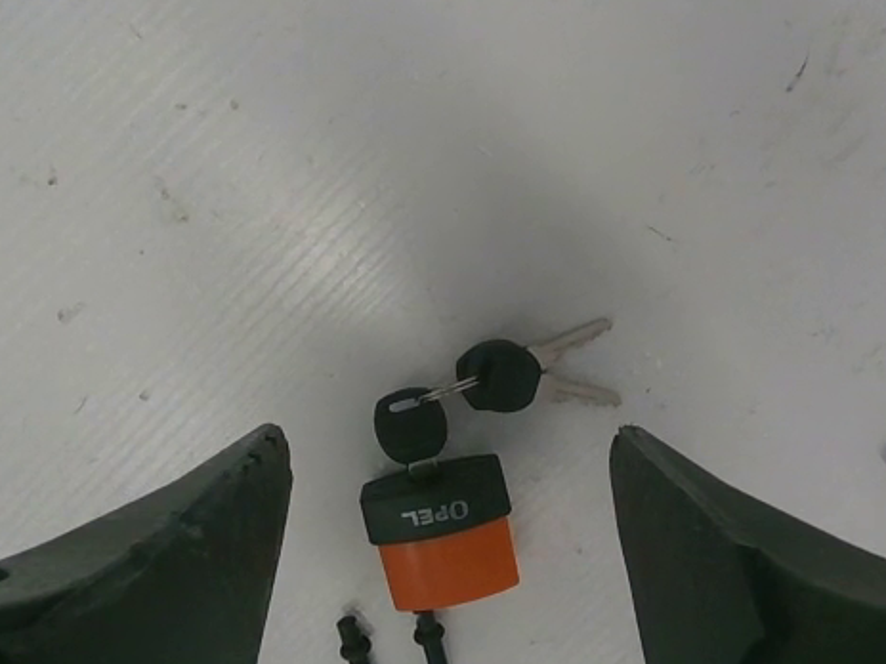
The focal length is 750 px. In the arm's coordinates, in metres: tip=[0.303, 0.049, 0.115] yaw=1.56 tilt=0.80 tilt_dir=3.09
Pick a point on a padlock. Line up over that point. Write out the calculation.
Padlock: at (438, 519)
Spot straight below the gripper: (442, 391)
Error right in the picture ≈ -0.002 m
Error up in the picture ≈ -0.039 m
Picture right, in the arm's axes = (cos(yaw), sin(yaw)) = (cos(1.56), sin(1.56)) = (0.011, 1.000)
Picture up, in the arm's axes = (-sin(yaw), cos(yaw)) = (-1.000, 0.011)
Move = error right × picture right + error up × picture up = -0.002 × (0.011, 1.000) + (-0.039) × (-1.000, 0.011) = (0.039, -0.002) m
New position = tip + move = (0.303, 0.049) + (0.039, -0.002) = (0.342, 0.047) m
Distance to move = √(0.039² + (-0.002)²) = 0.039 m
Lined up before the move (within 0.02 m)? 0.039 ≥ 0.02, so no
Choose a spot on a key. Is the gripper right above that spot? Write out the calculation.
Key: at (411, 430)
Spot straight below the gripper: (442, 391)
Error right in the picture ≈ -0.010 m
Error up in the picture ≈ -0.013 m
Picture right, in the arm's axes = (cos(yaw), sin(yaw)) = (cos(1.56), sin(1.56)) = (0.011, 1.000)
Picture up, in the arm's axes = (-sin(yaw), cos(yaw)) = (-1.000, 0.011)
Move = error right × picture right + error up × picture up = -0.010 × (0.011, 1.000) + (-0.013) × (-1.000, 0.011) = (0.013, -0.010) m
New position = tip + move = (0.303, 0.049) + (0.013, -0.010) = (0.316, 0.039) m
Distance to move = √(0.013² + (-0.010)²) = 0.016 m
Lined up (within 0.02 m)? 0.016 < 0.02, so yes
